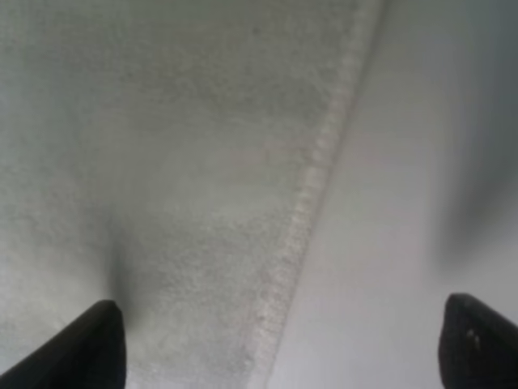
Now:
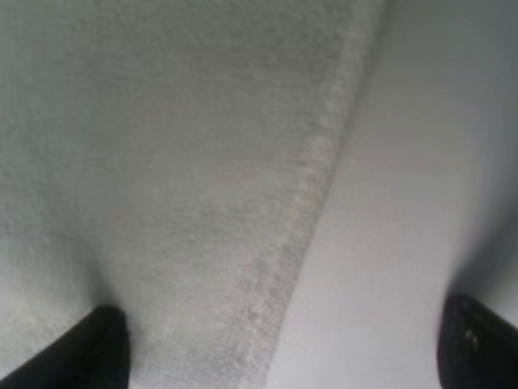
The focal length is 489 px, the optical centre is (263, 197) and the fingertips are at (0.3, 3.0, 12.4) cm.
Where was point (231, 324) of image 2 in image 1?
[239, 330]
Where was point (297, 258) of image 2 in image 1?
[296, 267]
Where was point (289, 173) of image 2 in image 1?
[287, 196]
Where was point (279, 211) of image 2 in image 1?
[279, 229]
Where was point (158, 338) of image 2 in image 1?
[174, 348]
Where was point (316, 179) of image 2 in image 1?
[309, 201]
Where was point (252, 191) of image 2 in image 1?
[255, 211]
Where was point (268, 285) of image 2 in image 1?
[272, 292]
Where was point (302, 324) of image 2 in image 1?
[303, 323]
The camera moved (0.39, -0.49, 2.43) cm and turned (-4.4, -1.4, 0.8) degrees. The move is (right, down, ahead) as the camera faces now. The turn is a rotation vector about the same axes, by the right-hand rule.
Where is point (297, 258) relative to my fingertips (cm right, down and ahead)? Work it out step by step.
Same point in image 1: (296, 267)
Lens distortion: small
Corrected for the turn = (296, 267) rotated by (4.4, 1.4, -0.8) degrees = (308, 229)
Parallax in y = 229 - 258 = -29 px
Pixels from centre = 229 - 197 = 32 px
Depth = (focal length * move down - pixels from centre * move ahead) / parallax = (489 * (-0.49) - 32 * 2.43) / (-29) = (-239.61 - 77.76) / (-29) = -317.37 / (-29) = 10.9 cm
Right of the camera = (x - centre x) * depth / focal length = (297 - 263) * 10.9 / 489 = 0.8 cm
Down from the camera = (y - centre y) * depth / focal length = (258 - 197) * 10.9 / 489 = 1.4 cm
Offset = (right, down, depth) - fingertips = (0.8, 1.4, 10.9) - (0.3, 3.0, 12.4) = (0.5, -1.6, -1.5) cm
Between the fingers? no
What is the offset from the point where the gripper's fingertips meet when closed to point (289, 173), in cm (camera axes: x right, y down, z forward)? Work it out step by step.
Same point in image 1: (287, 196)
Lens distortion: small
Corrected for the turn = (287, 196) rotated by (4.4, 1.4, -0.8) degrees = (299, 158)
Parallax in y = 158 - 173 = -15 px
Pixels from centre = 158 - 197 = -39 px
Depth = (focal length * move down - pixels from centre * move ahead) / parallax = (489 * (-0.49) - (-39) * 2.43) / (-15) = (-239.61 - (-94.77)) / (-15) = -144.84 / (-15) = 9.7 cm
Right of the camera = (x - centre x) * depth / focal length = (289 - 263) * 9.7 / 489 = 0.5 cm
Down from the camera = (y - centre y) * depth / focal length = (173 - 197) * 9.7 / 489 = -0.5 cm
Offset = (right, down, depth) - fingertips = (0.5, -0.5, 9.7) - (0.3, 3.0, 12.4) = (0.2, -3.5, -2.7) cm
Between the fingers? no
